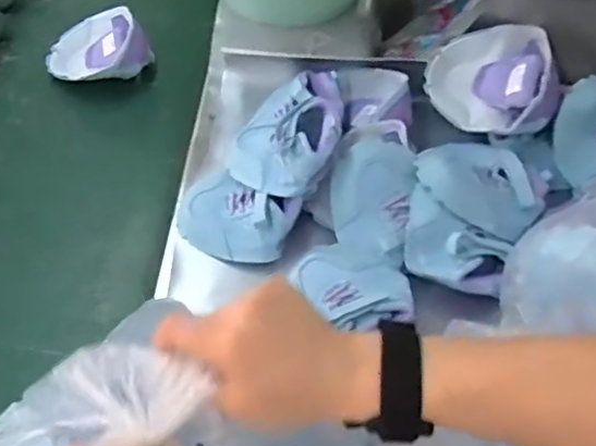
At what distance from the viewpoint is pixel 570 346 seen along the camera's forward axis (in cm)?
33.3

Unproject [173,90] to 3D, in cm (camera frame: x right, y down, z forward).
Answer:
(-19.8, -21.0, 98.8)

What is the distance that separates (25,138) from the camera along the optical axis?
89.6 centimetres

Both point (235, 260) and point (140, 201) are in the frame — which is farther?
point (140, 201)

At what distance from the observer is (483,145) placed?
83.5 centimetres

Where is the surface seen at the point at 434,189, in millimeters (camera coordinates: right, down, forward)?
(151, -37, 753)

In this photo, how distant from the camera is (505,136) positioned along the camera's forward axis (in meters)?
0.821

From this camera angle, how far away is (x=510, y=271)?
663 millimetres

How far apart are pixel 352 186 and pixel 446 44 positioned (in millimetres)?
233

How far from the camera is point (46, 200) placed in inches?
33.43

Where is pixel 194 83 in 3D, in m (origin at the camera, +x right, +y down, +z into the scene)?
(-0.166, -0.223, 0.999)

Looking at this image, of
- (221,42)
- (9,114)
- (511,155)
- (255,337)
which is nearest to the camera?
(255,337)

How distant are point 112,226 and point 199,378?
52.3 cm

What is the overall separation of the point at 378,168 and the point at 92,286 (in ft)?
1.275

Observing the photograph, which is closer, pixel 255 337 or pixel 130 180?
pixel 255 337

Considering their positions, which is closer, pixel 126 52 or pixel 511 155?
pixel 511 155

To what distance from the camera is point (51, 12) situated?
42.25 inches

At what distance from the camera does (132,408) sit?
374mm

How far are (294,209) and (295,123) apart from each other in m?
0.101

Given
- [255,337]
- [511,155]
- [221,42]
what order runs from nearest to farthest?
[255,337], [511,155], [221,42]

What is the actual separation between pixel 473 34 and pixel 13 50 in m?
0.706

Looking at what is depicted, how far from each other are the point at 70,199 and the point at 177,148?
0.174 m

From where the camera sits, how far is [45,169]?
0.875 meters
